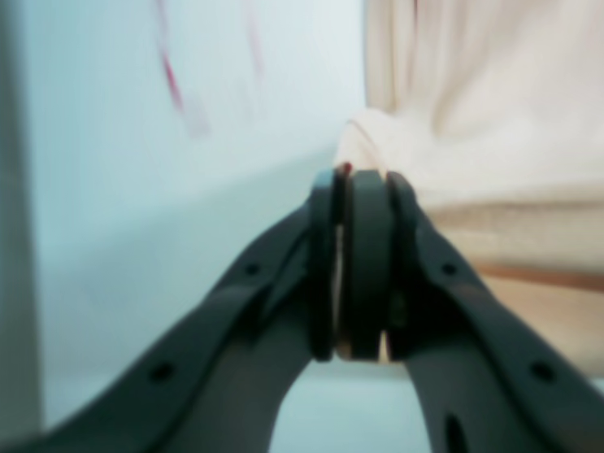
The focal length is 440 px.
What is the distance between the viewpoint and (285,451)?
291 millimetres

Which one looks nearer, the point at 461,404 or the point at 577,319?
the point at 461,404

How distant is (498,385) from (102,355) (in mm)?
358

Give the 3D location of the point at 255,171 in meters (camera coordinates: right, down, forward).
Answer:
(-0.033, -0.041, 0.338)

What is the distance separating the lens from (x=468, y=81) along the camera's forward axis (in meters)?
0.276

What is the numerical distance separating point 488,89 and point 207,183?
0.214 meters

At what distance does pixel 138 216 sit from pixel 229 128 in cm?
10.3

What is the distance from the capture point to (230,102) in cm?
35.6

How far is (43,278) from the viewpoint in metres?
0.397

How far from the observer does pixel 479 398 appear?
0.217 ft

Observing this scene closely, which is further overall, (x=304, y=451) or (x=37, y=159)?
(x=37, y=159)

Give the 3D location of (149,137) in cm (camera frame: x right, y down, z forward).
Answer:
(-12.3, -7.3, 38.1)

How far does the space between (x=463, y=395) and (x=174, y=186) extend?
32.3cm

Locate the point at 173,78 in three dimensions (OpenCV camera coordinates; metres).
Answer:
(-0.104, -0.122, 0.380)

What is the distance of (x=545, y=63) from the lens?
25.9 centimetres

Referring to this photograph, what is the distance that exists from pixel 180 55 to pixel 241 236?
16.6cm

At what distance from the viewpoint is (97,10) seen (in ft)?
1.386

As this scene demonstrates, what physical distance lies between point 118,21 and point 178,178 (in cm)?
16.4

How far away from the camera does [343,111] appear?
317 millimetres

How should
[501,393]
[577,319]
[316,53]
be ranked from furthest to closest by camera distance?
1. [316,53]
2. [577,319]
3. [501,393]

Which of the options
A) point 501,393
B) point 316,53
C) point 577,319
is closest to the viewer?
point 501,393

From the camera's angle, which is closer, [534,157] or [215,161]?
[534,157]

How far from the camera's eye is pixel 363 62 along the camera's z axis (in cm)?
31.7
